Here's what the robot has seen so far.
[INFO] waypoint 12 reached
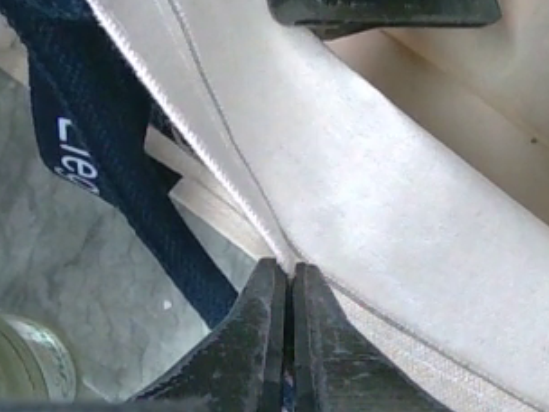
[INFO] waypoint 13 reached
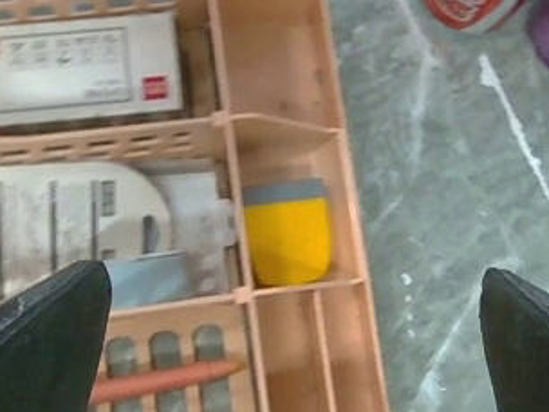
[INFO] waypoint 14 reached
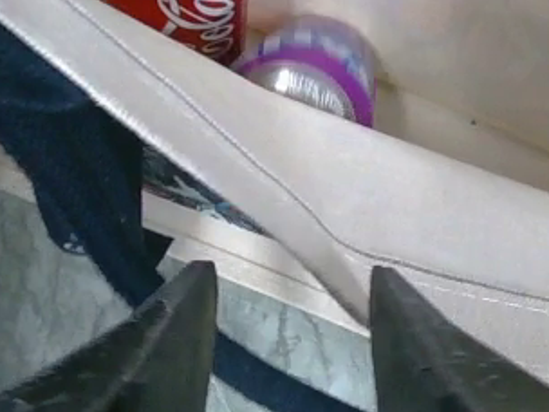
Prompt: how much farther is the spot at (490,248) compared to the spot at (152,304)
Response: ~5.6 cm

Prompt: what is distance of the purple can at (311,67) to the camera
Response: ~27.1 cm

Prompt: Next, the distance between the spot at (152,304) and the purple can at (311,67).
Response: ~17.2 cm

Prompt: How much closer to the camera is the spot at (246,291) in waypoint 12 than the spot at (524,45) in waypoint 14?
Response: 19.0 cm

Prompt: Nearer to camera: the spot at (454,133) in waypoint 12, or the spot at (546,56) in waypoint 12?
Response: the spot at (546,56) in waypoint 12

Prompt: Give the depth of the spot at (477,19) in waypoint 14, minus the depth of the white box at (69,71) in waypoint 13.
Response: -5.4 cm

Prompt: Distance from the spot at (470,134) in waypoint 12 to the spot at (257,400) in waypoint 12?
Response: ~28.6 cm

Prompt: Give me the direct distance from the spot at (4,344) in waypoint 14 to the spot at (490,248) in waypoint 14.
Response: ~26.0 cm

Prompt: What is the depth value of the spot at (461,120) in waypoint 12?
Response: ~34.3 cm

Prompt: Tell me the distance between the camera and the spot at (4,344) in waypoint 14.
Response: ~34.8 cm

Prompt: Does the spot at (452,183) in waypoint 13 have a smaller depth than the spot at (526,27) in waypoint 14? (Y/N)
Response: N

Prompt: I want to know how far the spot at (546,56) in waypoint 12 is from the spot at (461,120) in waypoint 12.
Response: ~5.7 cm

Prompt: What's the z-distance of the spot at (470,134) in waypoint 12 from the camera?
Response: ~34.3 cm

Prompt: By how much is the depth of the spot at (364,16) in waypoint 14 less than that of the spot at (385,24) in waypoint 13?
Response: 8.1 cm

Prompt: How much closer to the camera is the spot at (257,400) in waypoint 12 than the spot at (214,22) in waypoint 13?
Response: 25.1 cm

